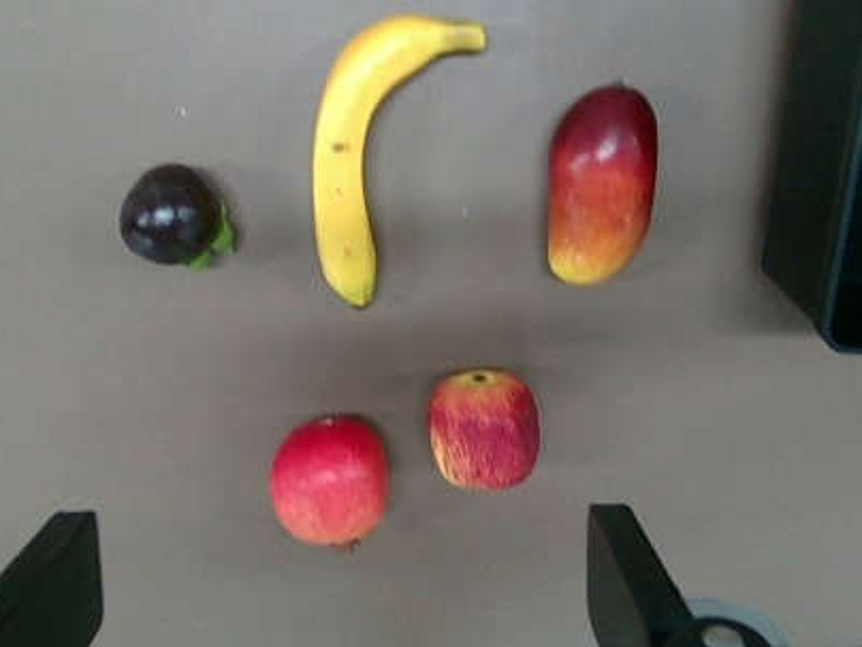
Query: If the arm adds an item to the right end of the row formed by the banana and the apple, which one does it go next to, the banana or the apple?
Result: the apple
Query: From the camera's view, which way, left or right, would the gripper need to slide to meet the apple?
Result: right
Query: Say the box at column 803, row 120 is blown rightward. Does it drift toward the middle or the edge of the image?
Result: the edge
